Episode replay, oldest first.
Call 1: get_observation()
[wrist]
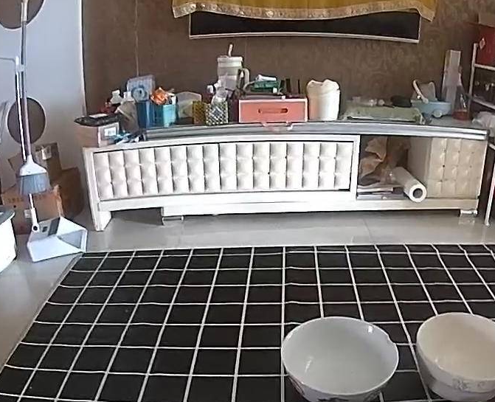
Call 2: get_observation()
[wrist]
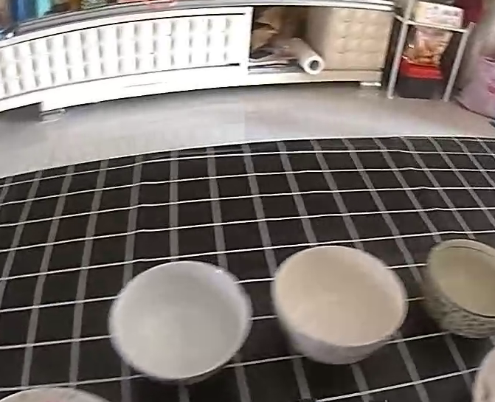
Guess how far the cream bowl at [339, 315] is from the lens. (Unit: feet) Approx. 1.3 ft
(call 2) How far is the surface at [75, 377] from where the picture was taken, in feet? Approx. 1.2 ft
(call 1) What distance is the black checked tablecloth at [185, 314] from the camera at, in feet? Approx. 1.9 ft
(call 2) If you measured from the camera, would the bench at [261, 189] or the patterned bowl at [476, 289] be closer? The patterned bowl
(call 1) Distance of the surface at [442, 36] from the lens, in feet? Approx. 6.5 ft
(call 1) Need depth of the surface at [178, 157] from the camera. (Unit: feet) Approx. 6.1 ft
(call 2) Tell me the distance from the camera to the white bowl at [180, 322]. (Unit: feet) Approx. 1.3 ft
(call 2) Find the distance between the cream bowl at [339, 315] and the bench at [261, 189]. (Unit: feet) Approx. 0.7 ft
